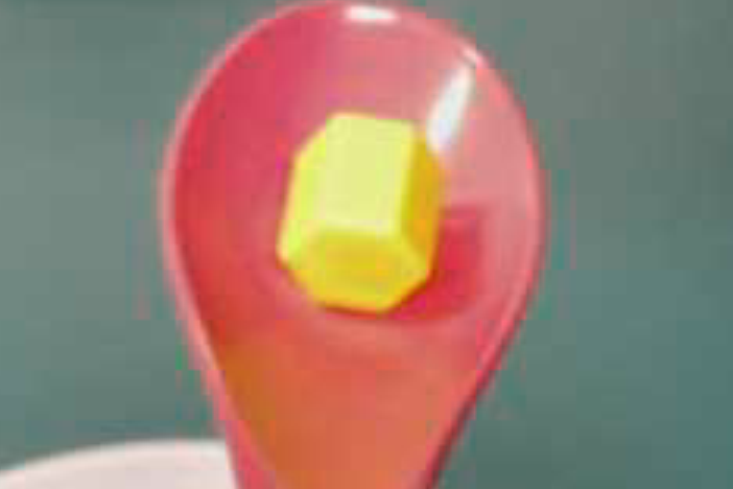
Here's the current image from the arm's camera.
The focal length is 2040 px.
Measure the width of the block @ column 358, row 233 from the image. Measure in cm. About 1.4 centimeters, judging by the image.
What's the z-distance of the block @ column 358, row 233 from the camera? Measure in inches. Roughly 7.1 inches.
